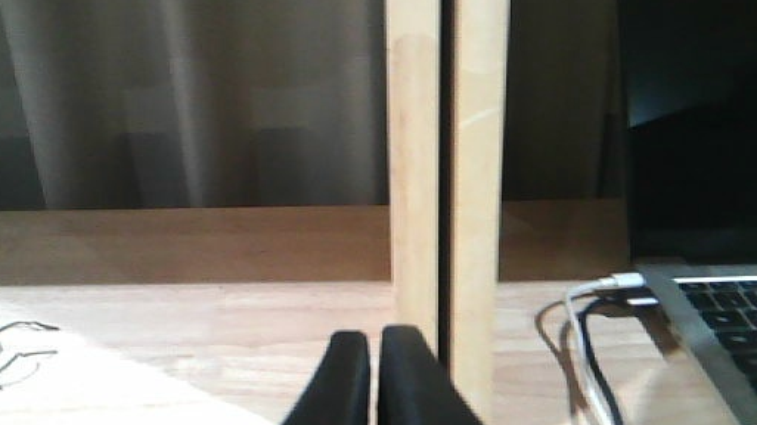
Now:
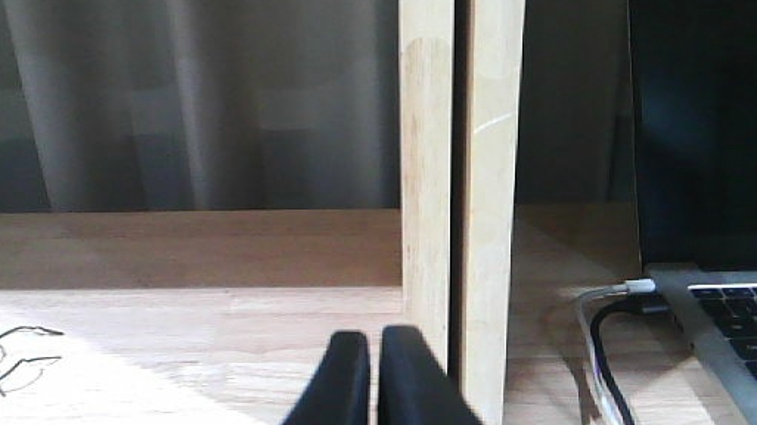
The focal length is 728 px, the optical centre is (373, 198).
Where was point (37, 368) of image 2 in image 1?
[33, 362]
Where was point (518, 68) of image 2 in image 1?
[503, 64]
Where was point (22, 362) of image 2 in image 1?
[19, 356]
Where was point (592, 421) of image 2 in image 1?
[580, 411]
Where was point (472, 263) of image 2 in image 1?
[460, 255]
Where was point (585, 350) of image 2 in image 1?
[574, 342]
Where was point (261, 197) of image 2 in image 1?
[256, 194]
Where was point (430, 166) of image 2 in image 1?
[418, 160]
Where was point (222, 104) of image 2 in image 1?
[216, 102]
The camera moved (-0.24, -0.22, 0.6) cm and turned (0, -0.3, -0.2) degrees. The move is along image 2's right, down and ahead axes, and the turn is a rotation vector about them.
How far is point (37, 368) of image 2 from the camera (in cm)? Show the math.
Match in image 1: (33, 362)
Lens distortion: small
Without the rotation = (33, 362) rotated by (0, 0.3, 0.2) degrees = (37, 360)
Disparity in y = 360 - 368 = -8 px, too small to triangulate
Estimated depth: about 41.2 cm
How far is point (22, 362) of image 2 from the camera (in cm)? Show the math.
Match in image 1: (19, 356)
Lens distortion: small
Without the rotation = (19, 356) rotated by (0, 0.3, 0.2) degrees = (23, 354)
Disparity in y = 354 - 362 = -8 px, too small to triangulate
Estimated depth: about 41.9 cm
